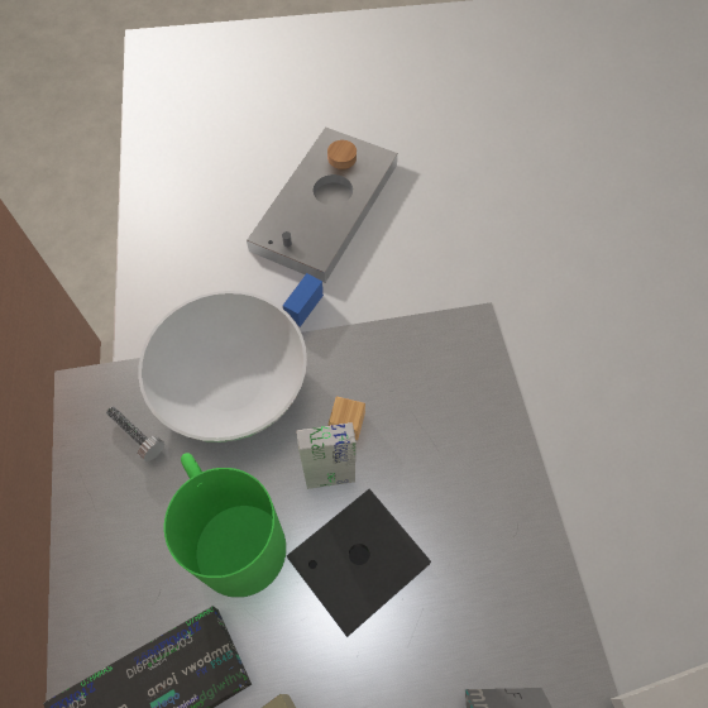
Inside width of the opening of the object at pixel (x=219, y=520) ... 78 millimeters
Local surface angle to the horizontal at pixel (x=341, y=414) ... 0 degrees
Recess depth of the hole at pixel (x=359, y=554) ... 13 millimeters
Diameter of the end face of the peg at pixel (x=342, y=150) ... 34 millimeters
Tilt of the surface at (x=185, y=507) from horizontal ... 90 degrees
